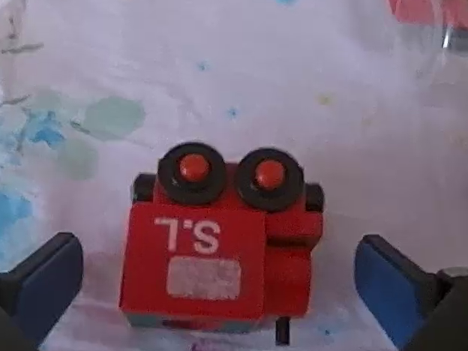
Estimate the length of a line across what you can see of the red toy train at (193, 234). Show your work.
Real size ≈ 4.8 cm
Edge pixels: (127, 225), (312, 250)
Size in pixels = sqrt((312 - 127)^2 + (250 - 225)^2) = 187 px
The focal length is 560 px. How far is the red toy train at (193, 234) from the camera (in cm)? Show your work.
Distance = focal length * real size / size in pixels = 560 * 4.8 / 187 = 14.4 cm
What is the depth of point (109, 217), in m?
0.168
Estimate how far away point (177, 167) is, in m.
0.144
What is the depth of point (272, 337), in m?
0.149
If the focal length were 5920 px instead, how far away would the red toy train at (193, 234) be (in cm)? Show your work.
Distance = focal length * real size / size in pixels = 5920 * 4.8 / 187 = 152.0 cm
